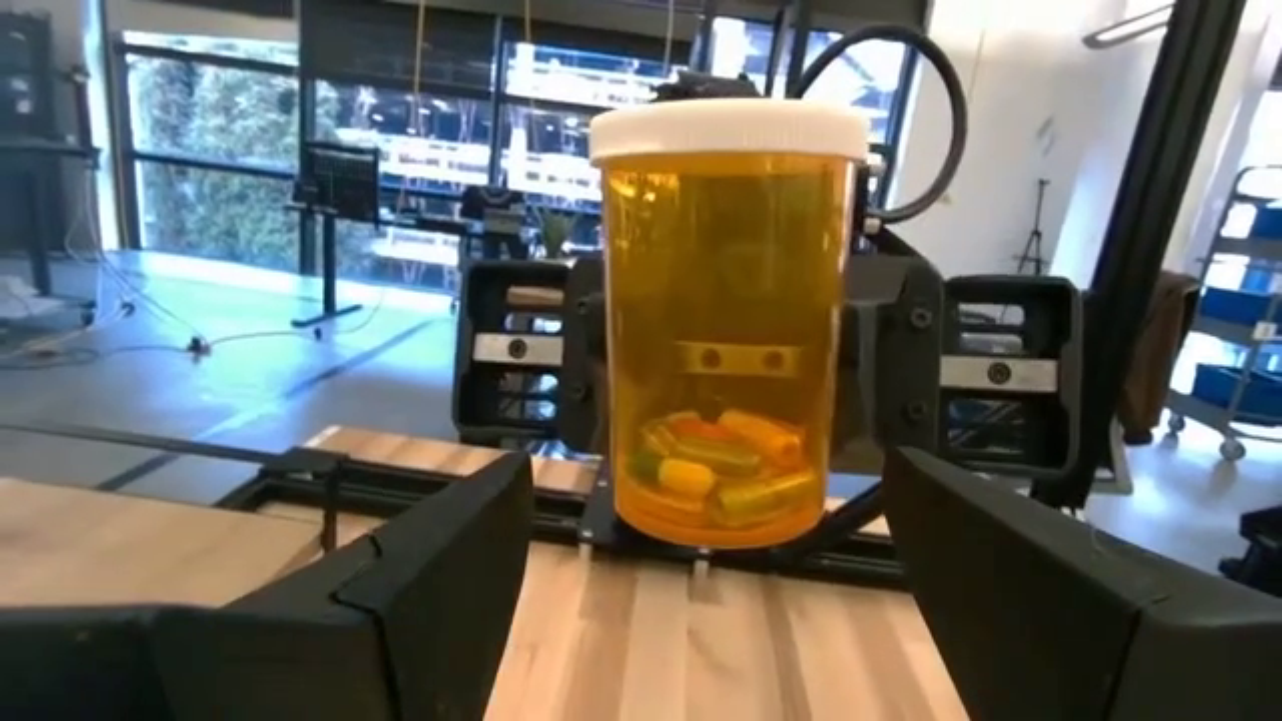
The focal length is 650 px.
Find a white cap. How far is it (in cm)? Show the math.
Pixel: (728, 123)
Endpoints: (591, 132), (867, 127)
Apparent size = sqrt((867 - 591)^2 + (132 - 127)^2) = 276 px
Physical size: about 4.2 cm
Depth = focal length * physical size / apparent size = 650 * 4.2 / 276 = 9.9 cm
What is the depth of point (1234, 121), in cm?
394.0
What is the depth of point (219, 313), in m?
3.88
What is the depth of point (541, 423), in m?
0.21
